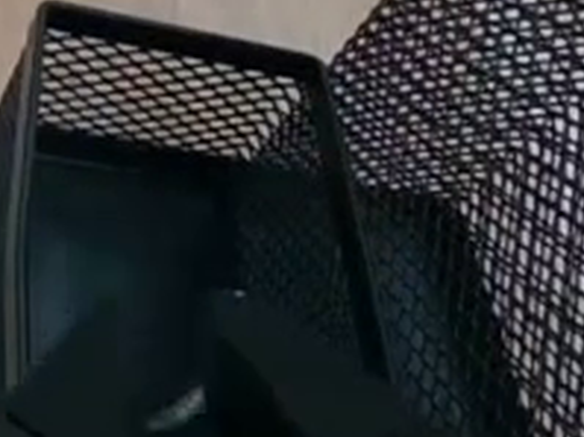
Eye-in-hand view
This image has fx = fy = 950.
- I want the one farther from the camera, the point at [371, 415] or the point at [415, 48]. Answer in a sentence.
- I think the point at [415, 48].
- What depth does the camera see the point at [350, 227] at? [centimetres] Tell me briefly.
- Depth: 15.7 cm.
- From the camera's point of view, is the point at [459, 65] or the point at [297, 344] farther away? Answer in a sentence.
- The point at [459, 65] is further away.
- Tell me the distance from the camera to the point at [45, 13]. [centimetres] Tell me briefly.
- 14.8 cm or so.
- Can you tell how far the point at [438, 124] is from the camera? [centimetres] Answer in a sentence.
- It's 15.9 cm away.
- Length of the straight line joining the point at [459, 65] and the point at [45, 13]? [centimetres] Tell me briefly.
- Straight line: 6.5 cm.
